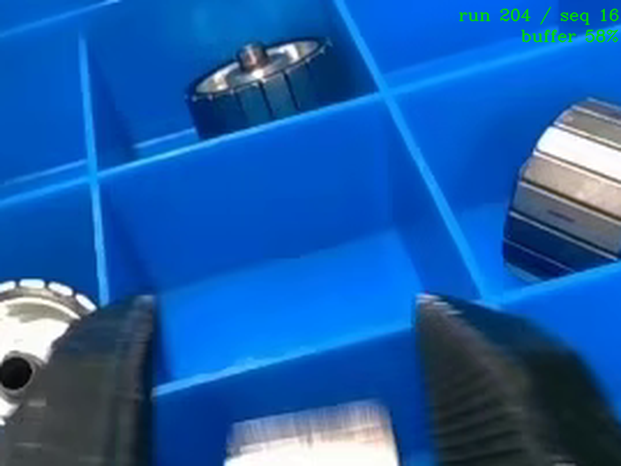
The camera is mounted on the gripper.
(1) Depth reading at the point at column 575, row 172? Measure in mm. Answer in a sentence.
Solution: Looking through the camera, the point at column 575, row 172 is about 146 mm away.
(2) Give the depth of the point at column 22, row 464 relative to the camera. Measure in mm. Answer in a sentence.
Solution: In this image, the depth of the point at column 22, row 464 is roughly 67 mm.
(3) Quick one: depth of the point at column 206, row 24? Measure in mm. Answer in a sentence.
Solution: Looking through the camera, the point at column 206, row 24 is about 185 mm away.
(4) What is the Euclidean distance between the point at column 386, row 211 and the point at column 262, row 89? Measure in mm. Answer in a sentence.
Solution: Measured in 3D, the distance from the point at column 386, row 211 to the point at column 262, row 89 is 33 mm.
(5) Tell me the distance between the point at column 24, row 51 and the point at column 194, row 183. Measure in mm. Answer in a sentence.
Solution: The straight-line distance between the point at column 24, row 51 and the point at column 194, row 183 is 52 mm.
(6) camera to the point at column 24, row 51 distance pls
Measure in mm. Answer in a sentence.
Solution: The depth at the point at column 24, row 51 is 179 mm.
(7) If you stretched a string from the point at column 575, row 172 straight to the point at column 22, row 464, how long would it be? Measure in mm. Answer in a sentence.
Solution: The point at column 22, row 464 lies at a distance from the point at column 575, row 172 of about 104 mm.
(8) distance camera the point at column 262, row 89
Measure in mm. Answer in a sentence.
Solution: From where the picture was taken, the point at column 262, row 89 is about 175 mm away.
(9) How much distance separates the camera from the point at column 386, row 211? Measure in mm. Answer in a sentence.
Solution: The distance between the lens and the point at column 386, row 211 is 171 mm.
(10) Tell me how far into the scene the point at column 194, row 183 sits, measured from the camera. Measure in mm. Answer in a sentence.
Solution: The depth at the point at column 194, row 183 is 158 mm.
